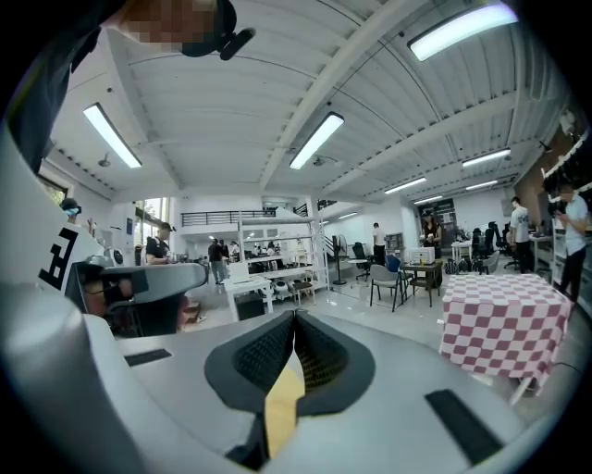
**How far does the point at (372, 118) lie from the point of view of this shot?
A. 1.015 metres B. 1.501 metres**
B

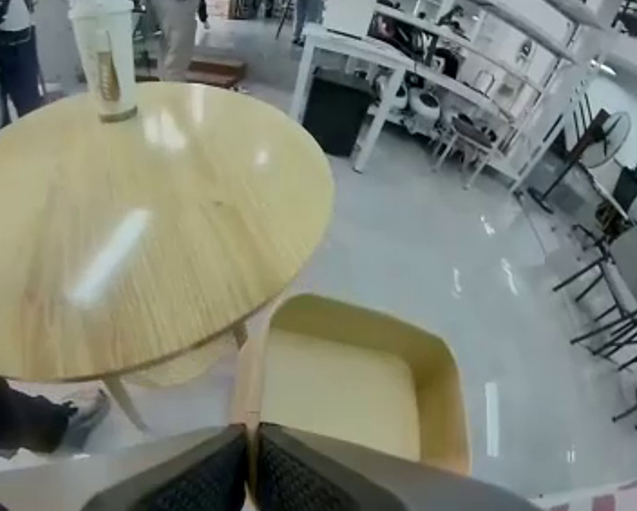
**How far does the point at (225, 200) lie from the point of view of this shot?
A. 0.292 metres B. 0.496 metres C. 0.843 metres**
A

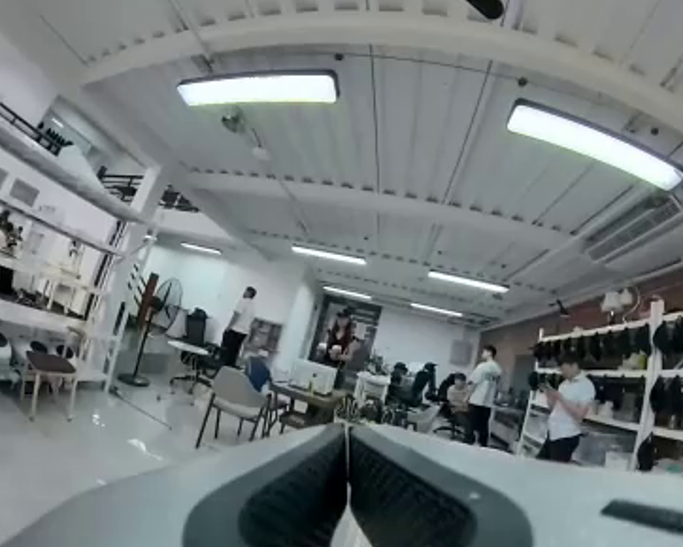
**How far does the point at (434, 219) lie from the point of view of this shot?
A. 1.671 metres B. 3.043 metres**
B

